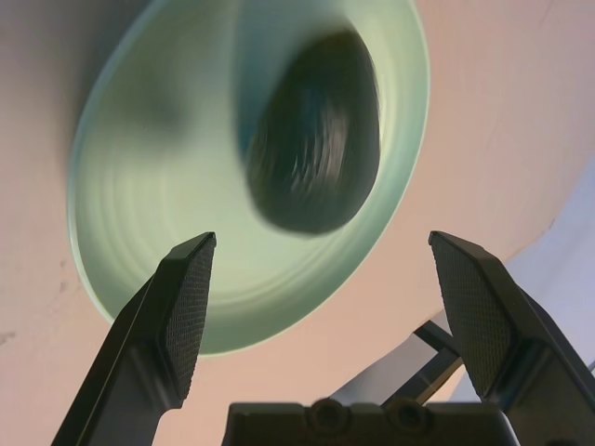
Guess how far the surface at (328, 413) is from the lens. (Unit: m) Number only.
0.065
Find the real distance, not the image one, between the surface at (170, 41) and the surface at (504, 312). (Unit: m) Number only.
0.139
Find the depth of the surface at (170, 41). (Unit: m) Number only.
0.135
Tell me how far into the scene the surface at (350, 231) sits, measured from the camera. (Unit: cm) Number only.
26.4
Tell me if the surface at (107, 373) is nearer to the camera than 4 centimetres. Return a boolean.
False
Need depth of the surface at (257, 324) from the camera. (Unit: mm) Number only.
241
